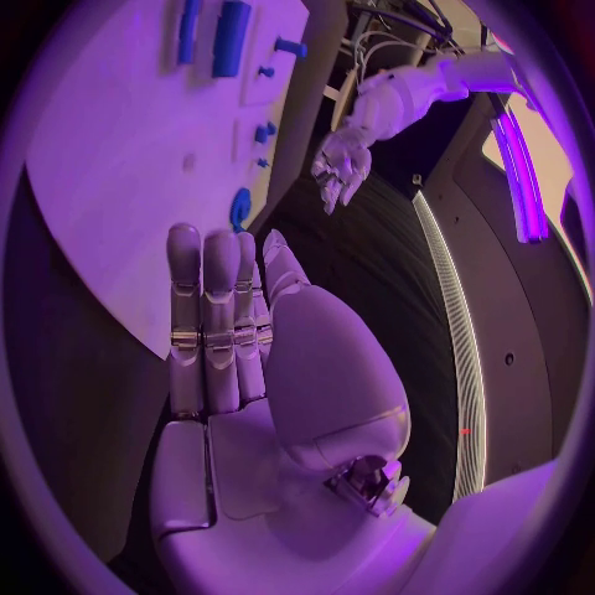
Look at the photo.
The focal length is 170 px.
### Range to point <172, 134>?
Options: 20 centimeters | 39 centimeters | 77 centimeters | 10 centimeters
10 centimeters

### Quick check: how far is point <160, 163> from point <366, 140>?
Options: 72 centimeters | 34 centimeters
34 centimeters

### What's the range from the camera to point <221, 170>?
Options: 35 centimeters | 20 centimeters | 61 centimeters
20 centimeters

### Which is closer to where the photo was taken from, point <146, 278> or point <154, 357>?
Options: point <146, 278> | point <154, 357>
point <146, 278>

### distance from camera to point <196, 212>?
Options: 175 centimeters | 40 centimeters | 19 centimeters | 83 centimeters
19 centimeters

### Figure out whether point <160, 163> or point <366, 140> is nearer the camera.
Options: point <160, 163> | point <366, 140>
point <160, 163>

